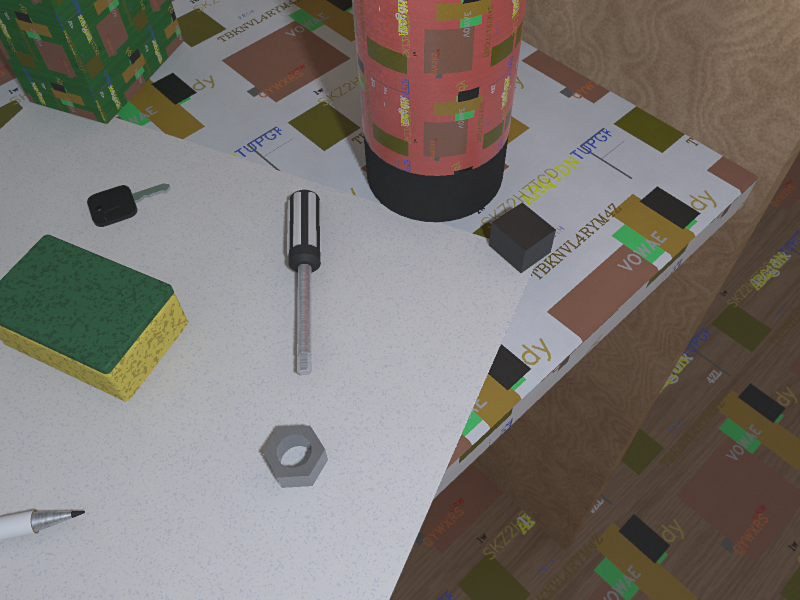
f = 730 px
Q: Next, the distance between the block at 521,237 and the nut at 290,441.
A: 16.8 cm.
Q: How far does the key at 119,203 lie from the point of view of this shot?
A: 45.5 cm.
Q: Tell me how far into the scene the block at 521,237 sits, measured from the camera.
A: 40.7 cm.
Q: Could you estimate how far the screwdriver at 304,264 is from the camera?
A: 41.0 cm.
